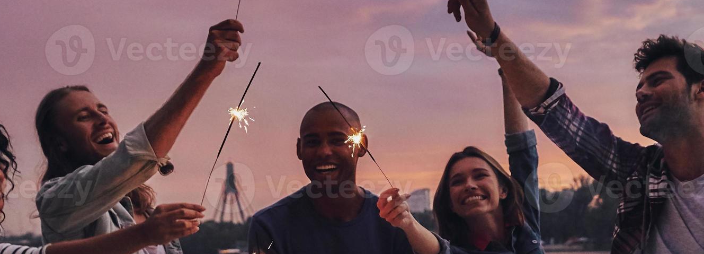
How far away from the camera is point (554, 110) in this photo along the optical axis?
3440mm

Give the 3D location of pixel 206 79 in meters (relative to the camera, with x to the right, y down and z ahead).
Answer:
(-0.47, -0.15, 2.96)

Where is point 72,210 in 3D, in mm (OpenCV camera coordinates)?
(-926, 279, 2998)

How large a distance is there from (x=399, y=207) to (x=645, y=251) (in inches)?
38.2

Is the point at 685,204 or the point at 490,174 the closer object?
the point at 685,204

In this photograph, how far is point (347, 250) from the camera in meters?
3.57

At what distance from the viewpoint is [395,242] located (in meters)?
3.63

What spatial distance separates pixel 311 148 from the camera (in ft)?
11.8

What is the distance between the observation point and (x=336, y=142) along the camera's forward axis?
358 centimetres

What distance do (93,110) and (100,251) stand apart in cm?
100

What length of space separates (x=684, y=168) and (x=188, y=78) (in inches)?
73.2

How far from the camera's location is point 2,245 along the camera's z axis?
2789 millimetres

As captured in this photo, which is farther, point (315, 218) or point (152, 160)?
point (315, 218)

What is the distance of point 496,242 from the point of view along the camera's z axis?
396cm

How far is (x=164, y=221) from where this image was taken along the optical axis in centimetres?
258

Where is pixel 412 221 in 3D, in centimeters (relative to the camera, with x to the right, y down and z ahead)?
(23, 36, 339)

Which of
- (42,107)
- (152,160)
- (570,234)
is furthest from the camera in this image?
(570,234)

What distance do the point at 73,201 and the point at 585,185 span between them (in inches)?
2695

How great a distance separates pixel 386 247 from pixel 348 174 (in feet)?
1.11

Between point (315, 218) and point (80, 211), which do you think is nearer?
point (80, 211)

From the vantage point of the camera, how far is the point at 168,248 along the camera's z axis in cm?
370

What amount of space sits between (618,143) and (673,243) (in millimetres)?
528

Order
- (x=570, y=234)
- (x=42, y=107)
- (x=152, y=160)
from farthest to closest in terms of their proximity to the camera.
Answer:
(x=570, y=234) > (x=42, y=107) > (x=152, y=160)
